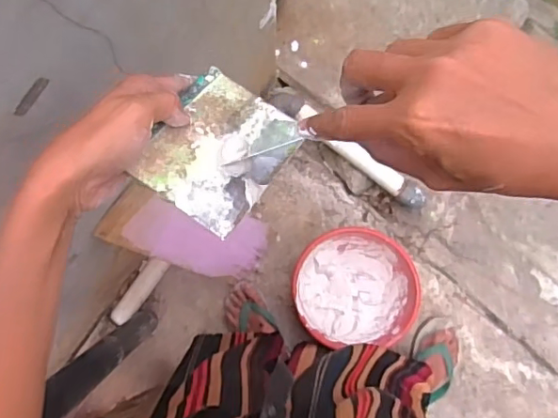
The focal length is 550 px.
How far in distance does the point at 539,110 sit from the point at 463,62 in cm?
3.7

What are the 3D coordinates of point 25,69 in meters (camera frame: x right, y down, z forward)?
(-0.167, -0.091, 0.341)

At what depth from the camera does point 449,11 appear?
129.1 centimetres

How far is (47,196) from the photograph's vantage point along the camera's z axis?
29.8cm

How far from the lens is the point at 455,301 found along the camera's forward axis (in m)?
1.24

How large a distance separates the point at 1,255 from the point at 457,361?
1.10 metres

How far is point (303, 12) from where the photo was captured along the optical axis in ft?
4.22

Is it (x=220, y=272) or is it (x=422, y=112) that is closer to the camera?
(x=422, y=112)

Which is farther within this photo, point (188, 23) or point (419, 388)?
point (419, 388)

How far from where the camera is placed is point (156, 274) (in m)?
1.21

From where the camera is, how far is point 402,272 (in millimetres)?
1190

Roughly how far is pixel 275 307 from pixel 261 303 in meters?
0.04

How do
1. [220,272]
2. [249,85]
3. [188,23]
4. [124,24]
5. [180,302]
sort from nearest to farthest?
[124,24], [188,23], [249,85], [220,272], [180,302]

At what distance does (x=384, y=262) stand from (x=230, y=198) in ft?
2.98

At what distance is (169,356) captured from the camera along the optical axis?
1.25 metres

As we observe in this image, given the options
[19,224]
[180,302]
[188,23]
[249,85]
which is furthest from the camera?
[180,302]

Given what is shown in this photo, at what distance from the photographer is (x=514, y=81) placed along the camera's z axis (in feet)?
0.80

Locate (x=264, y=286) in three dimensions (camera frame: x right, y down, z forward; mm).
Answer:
(-36, 167, 1241)

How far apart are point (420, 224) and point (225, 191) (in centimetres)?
102.7

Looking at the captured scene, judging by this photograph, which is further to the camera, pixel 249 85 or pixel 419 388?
pixel 419 388

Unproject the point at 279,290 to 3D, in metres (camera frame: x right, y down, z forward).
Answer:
(-0.005, 0.176, 1.250)

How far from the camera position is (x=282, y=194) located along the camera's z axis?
1.24m

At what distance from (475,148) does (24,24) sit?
0.853 feet
